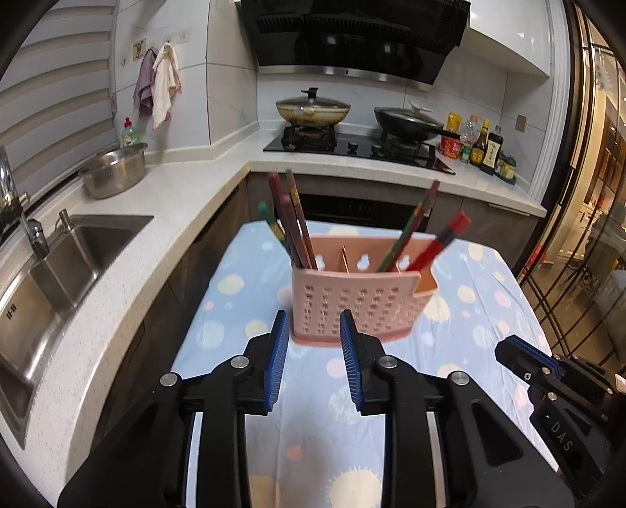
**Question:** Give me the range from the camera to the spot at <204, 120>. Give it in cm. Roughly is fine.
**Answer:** Around 66 centimetres.

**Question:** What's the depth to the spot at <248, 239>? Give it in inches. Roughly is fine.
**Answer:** Approximately 20 inches.

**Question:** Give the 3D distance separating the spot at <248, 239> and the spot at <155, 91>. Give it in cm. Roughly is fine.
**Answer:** Around 63 centimetres.

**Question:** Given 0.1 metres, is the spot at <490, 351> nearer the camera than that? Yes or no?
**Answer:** No.

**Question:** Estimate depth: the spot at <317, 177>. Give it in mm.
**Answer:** Maybe 778 millimetres.

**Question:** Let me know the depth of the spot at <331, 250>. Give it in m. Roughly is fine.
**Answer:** That's 0.29 metres.

